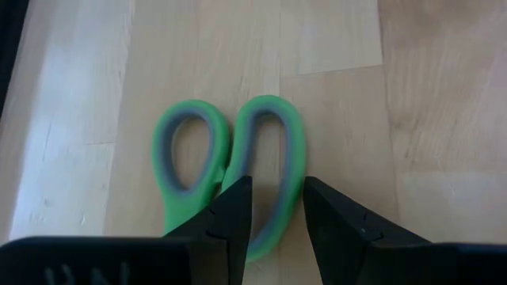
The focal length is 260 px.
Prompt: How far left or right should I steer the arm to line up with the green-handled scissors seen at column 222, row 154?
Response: Should be 2.4 centimeters left.

